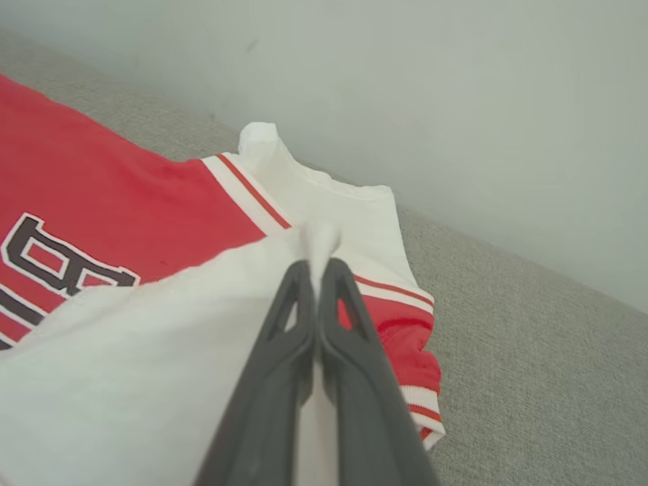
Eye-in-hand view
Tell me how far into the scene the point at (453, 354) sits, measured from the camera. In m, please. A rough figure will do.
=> 0.23 m
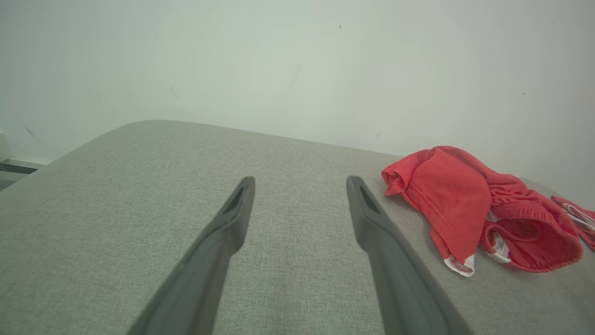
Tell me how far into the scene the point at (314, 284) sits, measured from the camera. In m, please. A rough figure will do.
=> 0.20 m
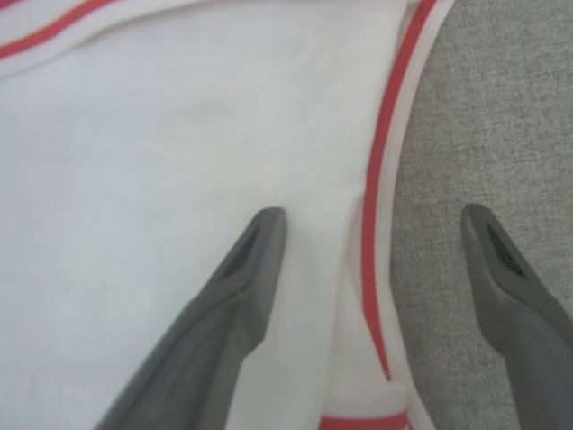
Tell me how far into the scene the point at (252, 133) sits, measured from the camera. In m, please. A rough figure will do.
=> 0.11 m
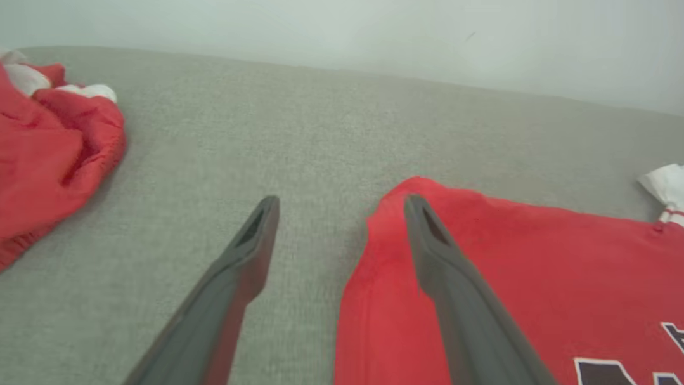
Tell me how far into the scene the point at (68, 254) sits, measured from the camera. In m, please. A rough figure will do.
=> 0.17 m
